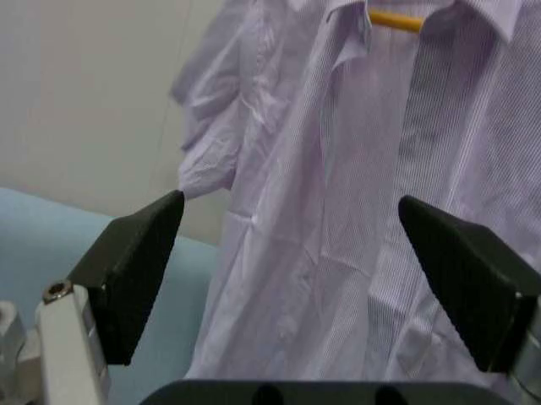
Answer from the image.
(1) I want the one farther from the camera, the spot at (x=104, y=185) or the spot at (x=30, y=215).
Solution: spot at (x=104, y=185)
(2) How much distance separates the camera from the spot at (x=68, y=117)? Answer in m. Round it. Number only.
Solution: 0.50
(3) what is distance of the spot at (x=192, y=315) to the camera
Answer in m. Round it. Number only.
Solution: 0.56
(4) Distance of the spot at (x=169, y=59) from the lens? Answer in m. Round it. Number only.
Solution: 0.55
